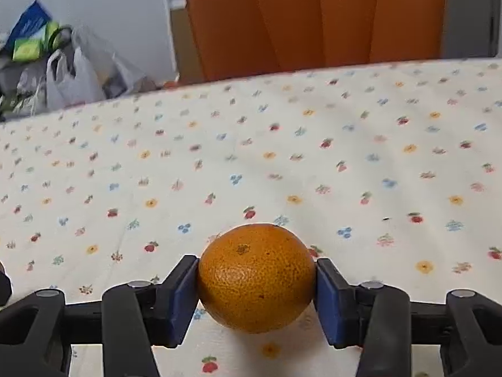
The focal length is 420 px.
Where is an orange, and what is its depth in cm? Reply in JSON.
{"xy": [258, 272], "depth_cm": 12.1}
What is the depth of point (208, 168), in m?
0.27
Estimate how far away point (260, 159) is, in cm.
27.0
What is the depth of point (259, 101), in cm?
32.9
